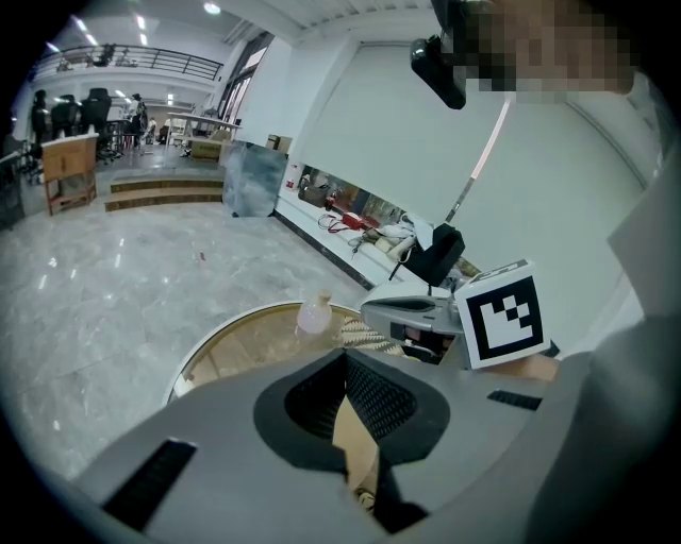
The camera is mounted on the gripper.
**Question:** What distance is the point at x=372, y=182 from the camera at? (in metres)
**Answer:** 1.373m

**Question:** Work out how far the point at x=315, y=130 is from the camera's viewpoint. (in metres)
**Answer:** 1.476m

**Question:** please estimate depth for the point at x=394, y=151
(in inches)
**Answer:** 47.1in

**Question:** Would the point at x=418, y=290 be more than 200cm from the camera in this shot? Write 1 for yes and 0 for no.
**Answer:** 0

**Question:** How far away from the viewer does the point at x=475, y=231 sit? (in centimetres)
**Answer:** 105.0cm

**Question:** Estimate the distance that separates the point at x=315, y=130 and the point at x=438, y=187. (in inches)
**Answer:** 58.4in

